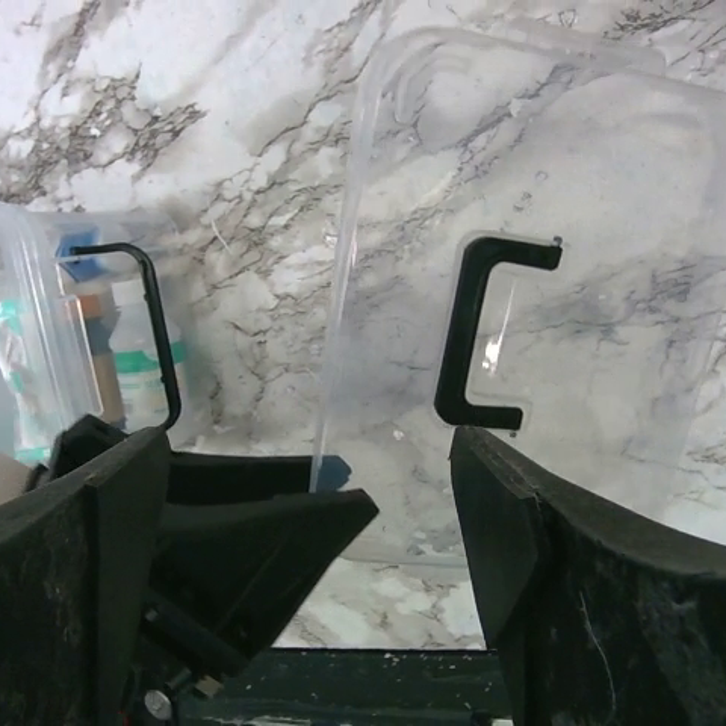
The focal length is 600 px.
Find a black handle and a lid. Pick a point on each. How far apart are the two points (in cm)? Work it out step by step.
Black handle: pixel (457, 351), depth ≈ 24.4 cm
Lid: pixel (548, 195), depth ≈ 30.2 cm
Difference in the image plane ≈ 10.0 cm
Depth difference = 30.2 − 24.4 = 5.8 cm
Straight-line distance = √(difference in the image plane² + depth difference²) = √(10.0² + 5.8²) = 11.6 cm
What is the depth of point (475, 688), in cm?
39.0
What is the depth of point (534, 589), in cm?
9.3
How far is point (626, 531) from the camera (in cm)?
8.1
